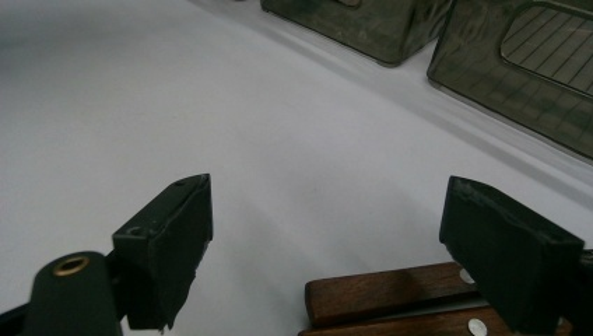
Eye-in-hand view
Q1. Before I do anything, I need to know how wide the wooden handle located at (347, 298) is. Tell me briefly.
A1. My estimate is 1.4 cm.

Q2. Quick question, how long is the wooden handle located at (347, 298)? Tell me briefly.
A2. About 5.9 cm.

